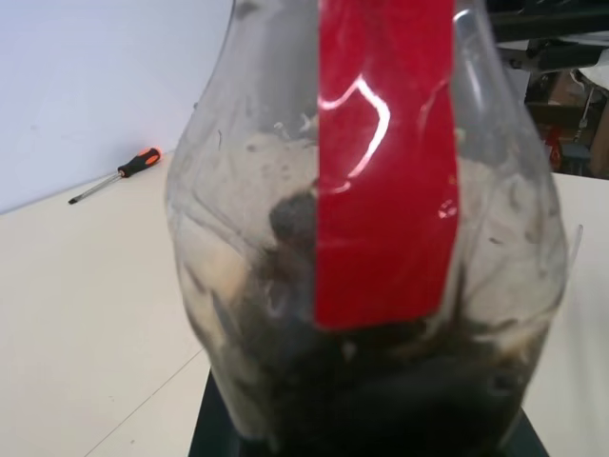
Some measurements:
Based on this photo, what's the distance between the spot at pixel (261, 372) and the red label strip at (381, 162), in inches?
~1.9 in

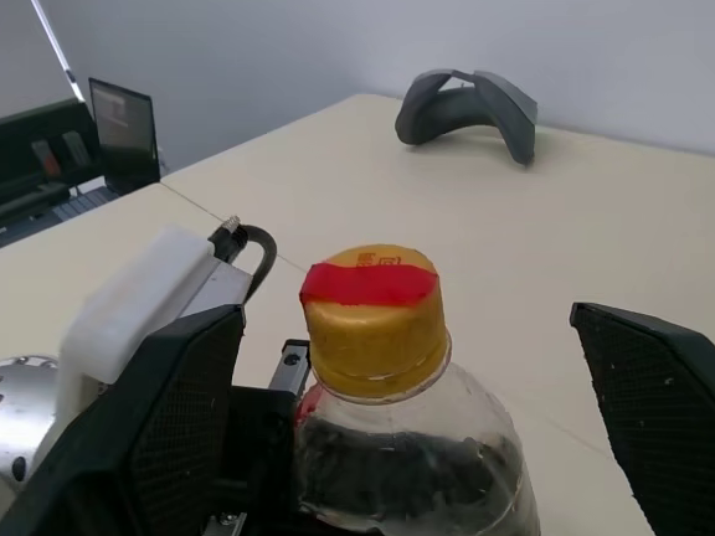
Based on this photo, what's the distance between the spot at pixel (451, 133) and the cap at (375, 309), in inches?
~23.9 in

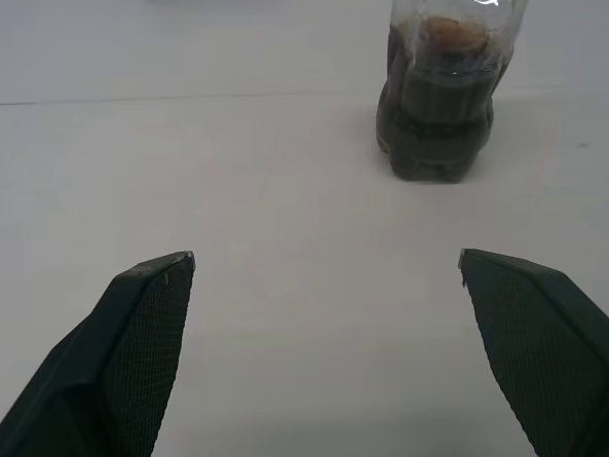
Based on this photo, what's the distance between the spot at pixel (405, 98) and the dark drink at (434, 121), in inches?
~0.7 in

